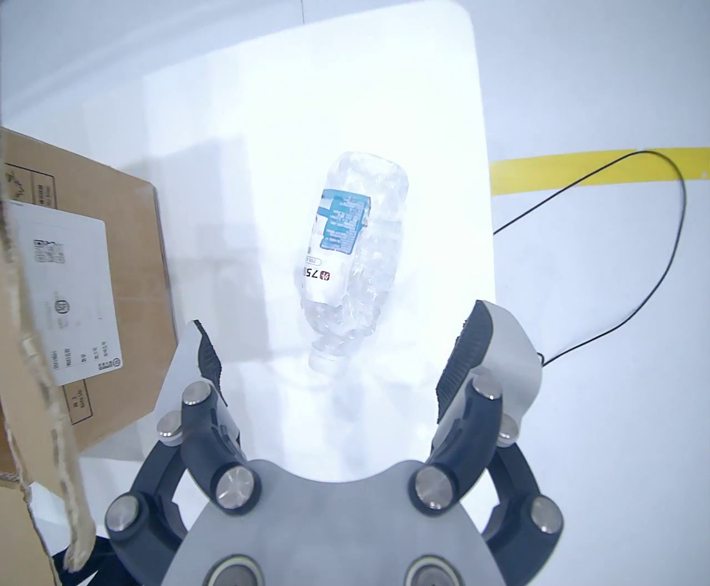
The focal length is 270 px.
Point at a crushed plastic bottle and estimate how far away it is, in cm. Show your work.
Location: (356, 237)
Endpoints: (307, 255), (395, 274)
Apparent span = √((395 − 307)² + (274 − 255)²) = 90 px
Physical span ≈ 7.3 cm
Distance = focal length × physical span ÷ apparent span = 270 × 7.3 ÷ 90 = 21.9 cm
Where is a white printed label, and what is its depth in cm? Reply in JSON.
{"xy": [62, 247], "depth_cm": 17.7}
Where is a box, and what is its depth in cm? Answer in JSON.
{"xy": [92, 408], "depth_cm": 19.4}
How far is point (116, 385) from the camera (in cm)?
21.5
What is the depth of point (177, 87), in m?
0.265
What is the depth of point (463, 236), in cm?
24.2
